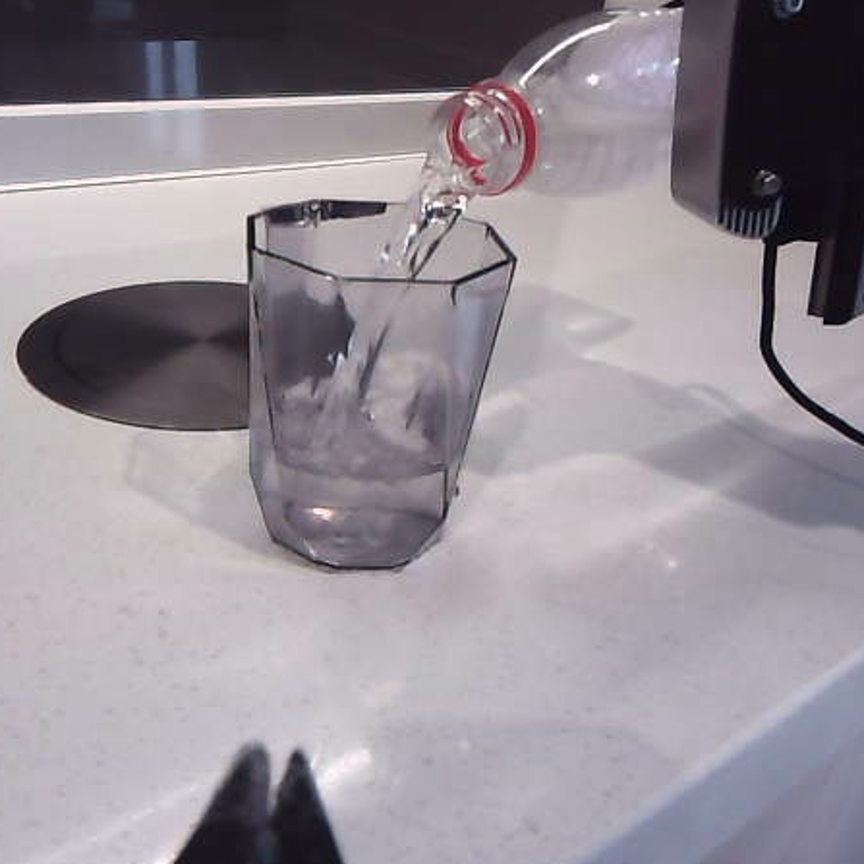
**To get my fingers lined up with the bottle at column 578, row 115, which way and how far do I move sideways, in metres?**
0.073 m to the right

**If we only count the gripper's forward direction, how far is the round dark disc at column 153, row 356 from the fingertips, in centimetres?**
~31.1 cm

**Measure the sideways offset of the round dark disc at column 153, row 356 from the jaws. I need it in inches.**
3.6 in to the left

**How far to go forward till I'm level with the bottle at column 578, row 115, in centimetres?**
~21.5 cm

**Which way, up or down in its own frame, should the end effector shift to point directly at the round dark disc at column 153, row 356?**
down

